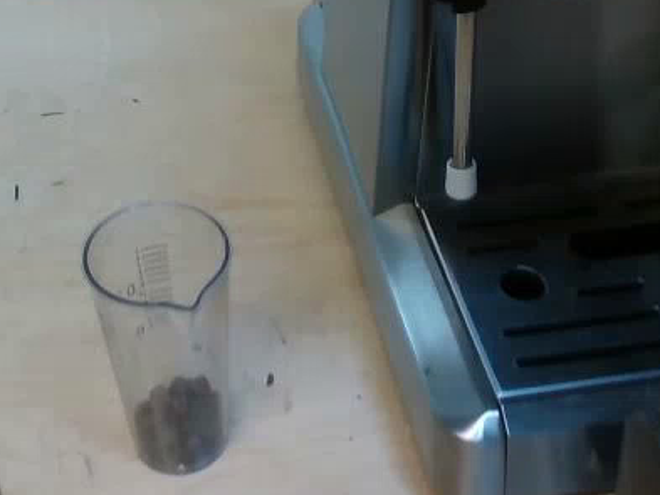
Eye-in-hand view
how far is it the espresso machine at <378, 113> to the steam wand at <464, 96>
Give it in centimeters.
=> 4.6 cm
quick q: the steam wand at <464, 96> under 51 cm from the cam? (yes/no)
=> yes
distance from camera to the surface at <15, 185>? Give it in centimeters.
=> 54.4 cm
